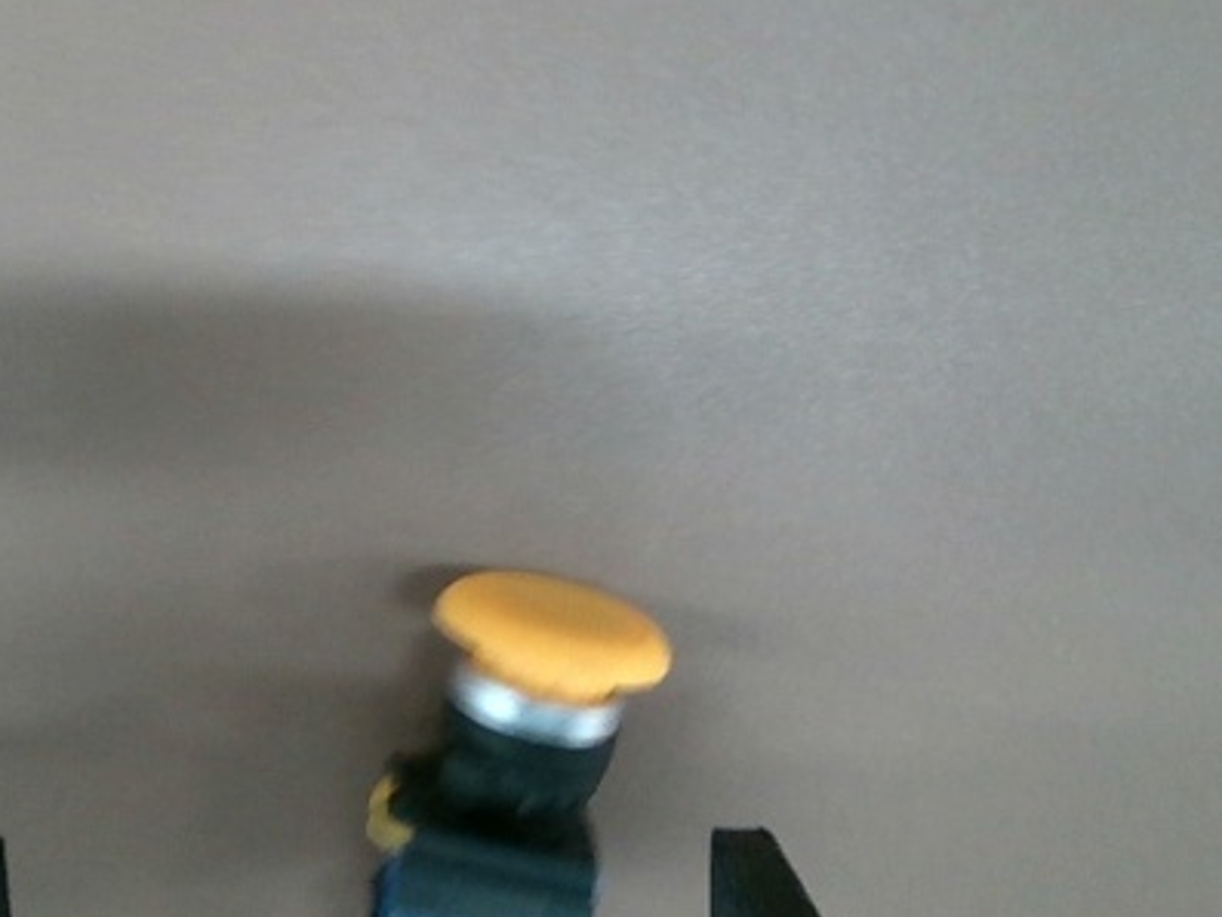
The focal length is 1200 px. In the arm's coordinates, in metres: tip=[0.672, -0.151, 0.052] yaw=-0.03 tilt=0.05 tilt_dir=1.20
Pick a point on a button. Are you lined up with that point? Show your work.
Button: at (512, 832)
Where the gripper would land: (372, 724)
Error right in the picture ≈ 0.023 m
Error up in the picture ≈ -0.011 m
Picture right, in the arm's axes = (cos(yaw), sin(yaw)) = (cos(-0.03), sin(-0.03)) = (1.000, -0.030)
Picture up, in the arm's axes = (-sin(yaw), cos(yaw)) = (0.030, 1.000)
Move = error right × picture right + error up × picture up = 0.023 × (1.000, -0.030) + (-0.011) × (0.030, 1.000) = (0.023, -0.012) m
Target = tip + move = (0.672, -0.151) + (0.023, -0.012) = (0.695, -0.163) m
Length of the move = √(0.023² + (-0.012)²) = 0.026 m
Lined up (within 0.02 m)? 0.026 ≥ 0.02, so no
